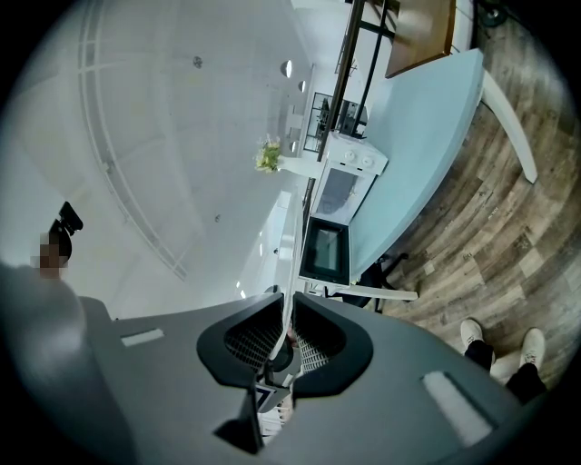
Query: Say the depth of pixel (204, 173). [metres] Digits only.
Result: 2.84
Query: From the viewpoint of this shot, is pixel (377, 247) under 1 m away?
Result: yes
Query: Which of the two, pixel (192, 266) or pixel (177, 254), is further from the camera?
Result: pixel (192, 266)
